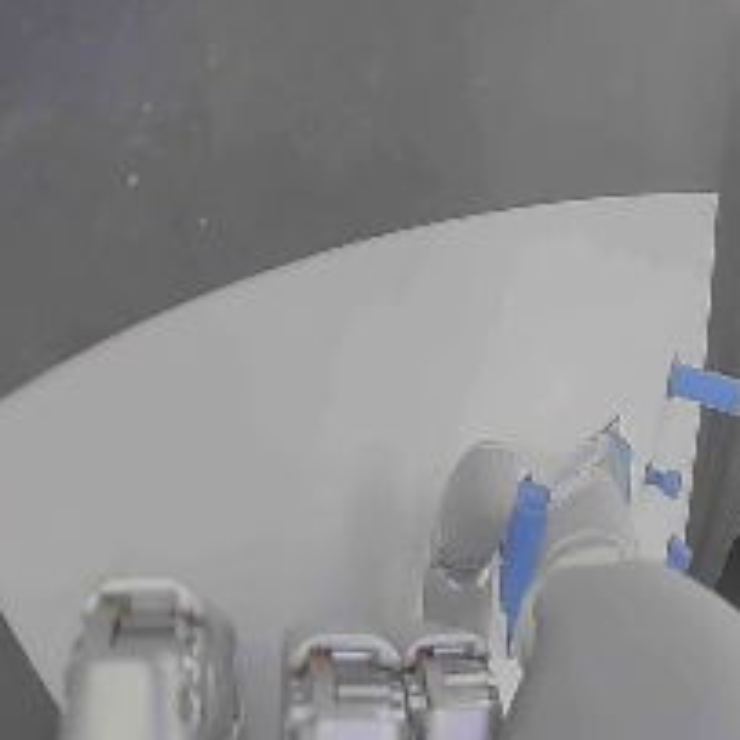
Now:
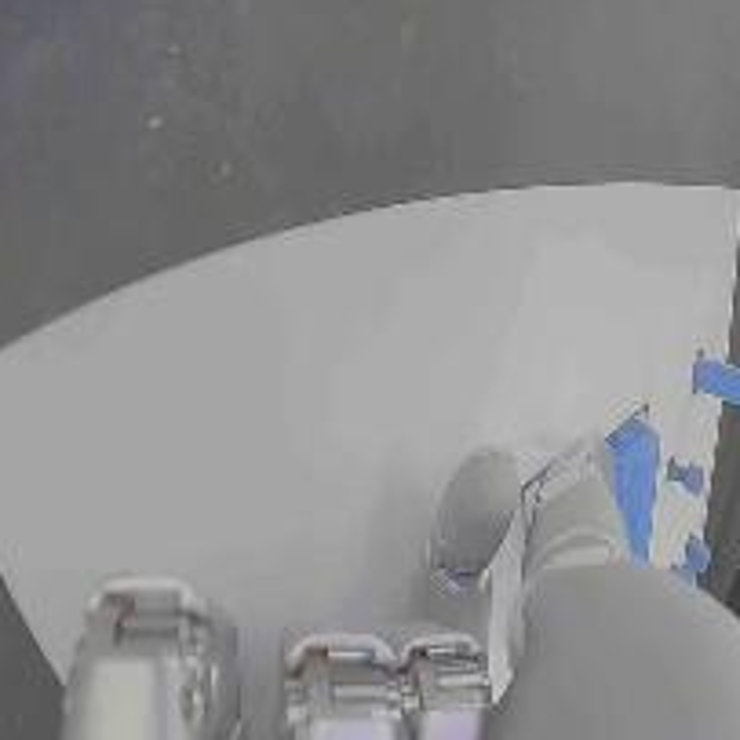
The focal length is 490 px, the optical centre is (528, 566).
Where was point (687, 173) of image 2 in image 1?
[663, 184]
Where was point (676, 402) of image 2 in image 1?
[651, 409]
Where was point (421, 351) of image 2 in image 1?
[400, 383]
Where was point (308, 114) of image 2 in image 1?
[284, 157]
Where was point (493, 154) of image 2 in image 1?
[469, 183]
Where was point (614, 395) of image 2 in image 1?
[592, 403]
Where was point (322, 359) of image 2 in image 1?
[304, 399]
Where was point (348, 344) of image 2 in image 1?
[329, 382]
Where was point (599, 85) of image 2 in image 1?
[574, 104]
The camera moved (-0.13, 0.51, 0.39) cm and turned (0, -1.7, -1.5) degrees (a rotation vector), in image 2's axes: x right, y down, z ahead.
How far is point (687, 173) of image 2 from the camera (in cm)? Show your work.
In image 1: (663, 184)
Lens distortion: too large to triangulate
Depth ≈ 22.7 cm
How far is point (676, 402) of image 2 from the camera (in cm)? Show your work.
In image 1: (651, 409)
Lens distortion: too large to triangulate
Depth ≈ 27.8 cm
